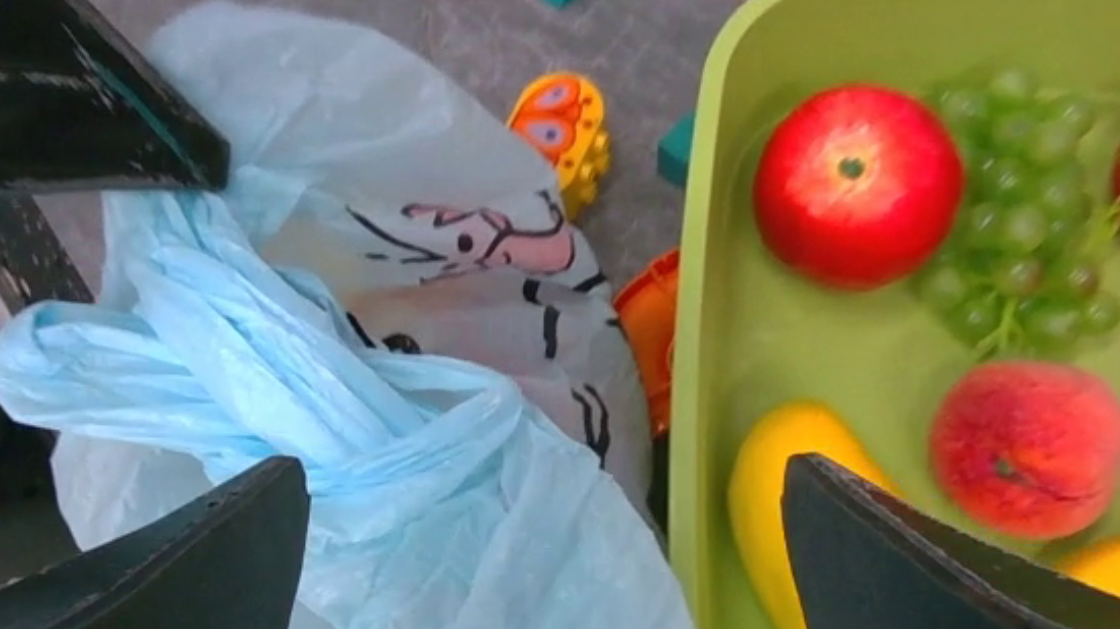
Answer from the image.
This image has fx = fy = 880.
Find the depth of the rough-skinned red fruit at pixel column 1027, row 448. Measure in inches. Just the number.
11.4
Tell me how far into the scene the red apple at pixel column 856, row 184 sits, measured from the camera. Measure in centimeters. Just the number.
30.9
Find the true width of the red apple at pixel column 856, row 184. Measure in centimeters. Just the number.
7.2
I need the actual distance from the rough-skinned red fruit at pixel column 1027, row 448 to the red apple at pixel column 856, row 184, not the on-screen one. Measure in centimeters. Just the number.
10.6
